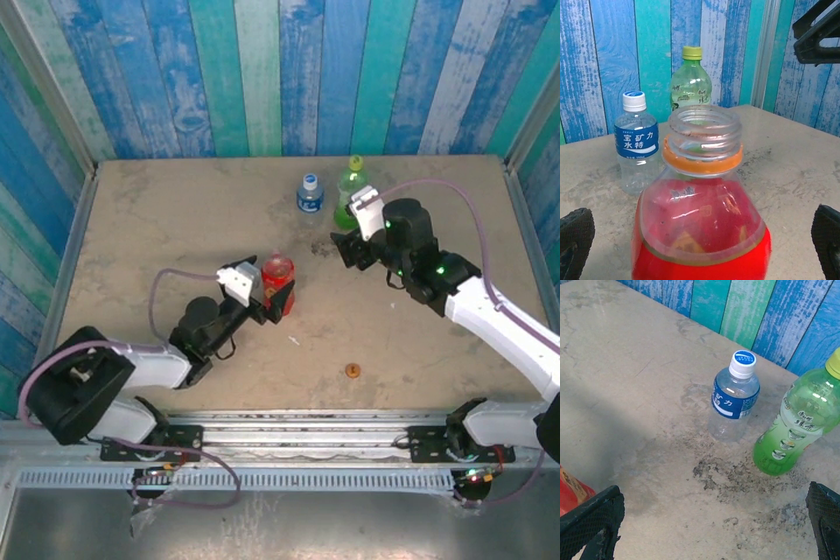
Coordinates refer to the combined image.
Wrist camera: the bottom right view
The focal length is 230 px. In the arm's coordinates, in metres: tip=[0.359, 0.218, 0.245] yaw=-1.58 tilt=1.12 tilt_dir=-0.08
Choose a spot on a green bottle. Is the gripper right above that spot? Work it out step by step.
Green bottle: pixel (804, 420)
Going straight down, the gripper lands at: (688, 555)
Gap right in the image ≈ 0.109 m
Gap up in the image ≈ 0.112 m
Image right, in the arm's axes = (cos(yaw), sin(yaw)) = (cos(-1.58), sin(-1.58)) = (-0.009, -1.000)
Image up, in the arm's axes = (-sin(yaw), cos(yaw)) = (1.000, -0.009)
Move = gap right × image right + gap up × image up = 0.109 × (-0.009, -1.000) + 0.112 × (1.000, -0.009) = (0.111, -0.110) m
Goal = tip + move = (0.359, 0.218) + (0.111, -0.110) = (0.470, 0.108) m
Distance to move = √(0.111² + (-0.110)²) = 0.156 m
Lined up (within 0.02 m)? 0.156 ≥ 0.02, so no
